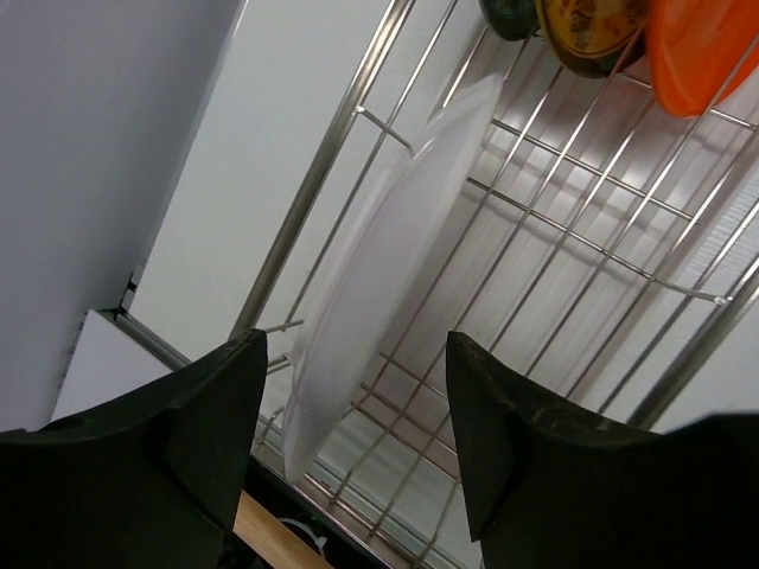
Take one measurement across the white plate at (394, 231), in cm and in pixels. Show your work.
Real size ~ 14.5 cm
Edges: (283, 442), (469, 87)
Size in the image = sqrt((469 - 283)**2 + (442 - 87)**2) = 401 px
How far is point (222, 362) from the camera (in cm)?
11.2
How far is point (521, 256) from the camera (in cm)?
30.9
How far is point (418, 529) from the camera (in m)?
0.363
